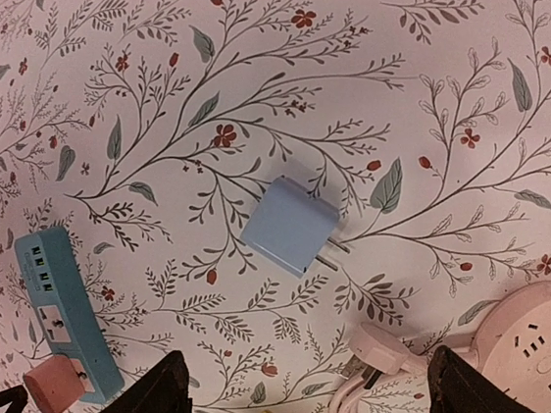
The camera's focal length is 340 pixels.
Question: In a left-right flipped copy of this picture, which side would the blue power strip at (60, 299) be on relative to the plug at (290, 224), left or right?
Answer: right

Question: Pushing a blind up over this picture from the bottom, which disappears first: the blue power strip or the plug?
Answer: the blue power strip

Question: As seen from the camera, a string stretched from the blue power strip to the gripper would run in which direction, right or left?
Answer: right

